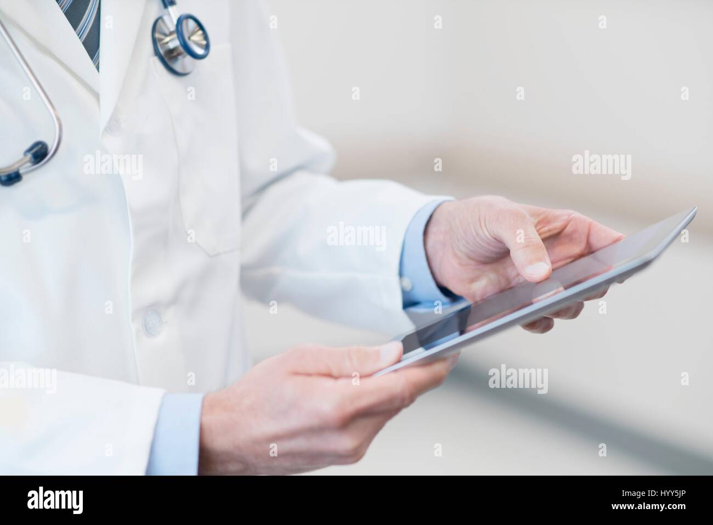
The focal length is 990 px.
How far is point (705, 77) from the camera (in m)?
1.05
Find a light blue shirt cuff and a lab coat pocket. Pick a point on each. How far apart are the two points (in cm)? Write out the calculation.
Light blue shirt cuff: at (419, 263), depth ≈ 75.3 cm
Lab coat pocket: at (206, 149), depth ≈ 74.9 cm
Gap in the image plane ≈ 18.2 cm
Depth gap = 75.3 - 74.9 = 0.4 cm
Distance = √(gap in the image plane² + depth gap²) = √(18.2² + 0.4²) = 18.2 cm
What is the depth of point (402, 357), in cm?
59.9
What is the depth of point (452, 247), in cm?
73.4
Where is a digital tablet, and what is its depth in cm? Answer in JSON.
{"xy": [537, 293], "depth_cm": 61.2}
